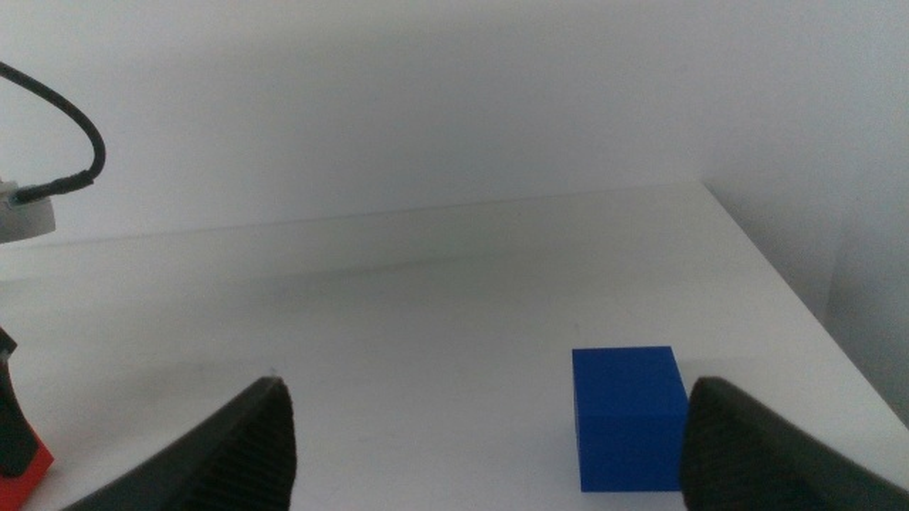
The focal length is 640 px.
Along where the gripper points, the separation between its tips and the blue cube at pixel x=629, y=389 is 16 cm.
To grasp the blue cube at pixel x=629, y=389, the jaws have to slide right.
